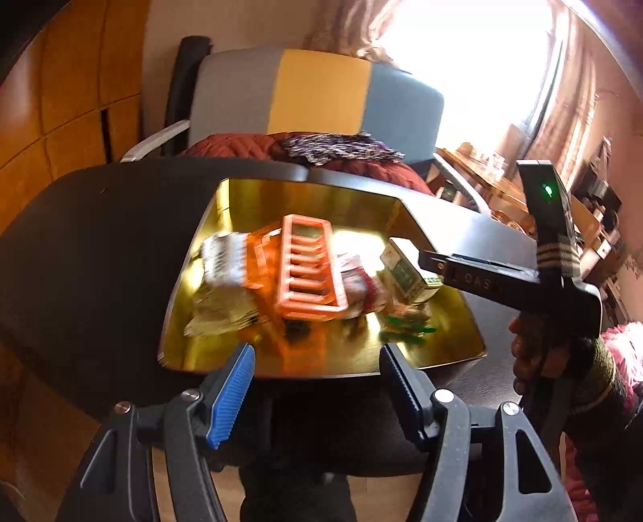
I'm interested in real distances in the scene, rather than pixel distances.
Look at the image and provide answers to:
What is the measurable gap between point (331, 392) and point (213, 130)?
112.0 centimetres

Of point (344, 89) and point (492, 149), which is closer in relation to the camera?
point (344, 89)

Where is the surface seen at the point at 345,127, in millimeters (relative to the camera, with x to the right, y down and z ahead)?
(121, -645, 889)

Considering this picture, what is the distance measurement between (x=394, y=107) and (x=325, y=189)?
83.9 cm

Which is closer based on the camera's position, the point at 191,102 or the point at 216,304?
the point at 216,304

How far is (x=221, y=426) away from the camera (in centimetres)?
7.0

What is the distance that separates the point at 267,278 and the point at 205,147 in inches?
28.36

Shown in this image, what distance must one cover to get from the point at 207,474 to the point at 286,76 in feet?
3.759

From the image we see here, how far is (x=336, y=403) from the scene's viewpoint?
19.9 centimetres

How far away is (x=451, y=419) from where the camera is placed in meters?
0.061

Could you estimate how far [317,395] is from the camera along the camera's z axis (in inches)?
7.95

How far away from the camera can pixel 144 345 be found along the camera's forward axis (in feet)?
0.647

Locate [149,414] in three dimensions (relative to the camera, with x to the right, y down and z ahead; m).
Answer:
(-0.061, 0.049, 0.065)

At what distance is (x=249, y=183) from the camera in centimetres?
32.4

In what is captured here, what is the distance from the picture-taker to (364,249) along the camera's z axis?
343 millimetres

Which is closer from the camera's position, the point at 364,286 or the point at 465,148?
the point at 364,286

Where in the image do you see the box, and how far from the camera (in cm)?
[402, 269], 25.1 cm

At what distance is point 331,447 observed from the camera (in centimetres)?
17.1
